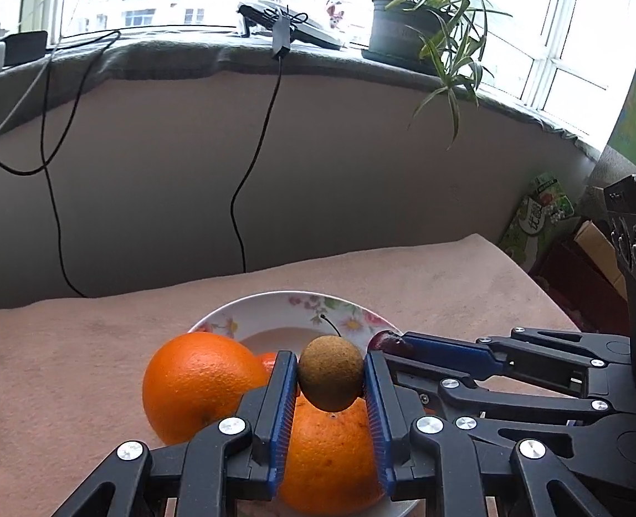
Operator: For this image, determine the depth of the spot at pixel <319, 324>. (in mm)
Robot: 253 millimetres
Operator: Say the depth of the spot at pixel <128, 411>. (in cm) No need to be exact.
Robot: 19 centimetres
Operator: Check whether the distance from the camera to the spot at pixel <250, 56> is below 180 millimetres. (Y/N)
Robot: N
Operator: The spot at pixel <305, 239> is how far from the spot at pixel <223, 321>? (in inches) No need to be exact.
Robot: 12 inches
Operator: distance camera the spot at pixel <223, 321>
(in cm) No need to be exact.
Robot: 23 centimetres
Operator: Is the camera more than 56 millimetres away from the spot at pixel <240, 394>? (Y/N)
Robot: Y
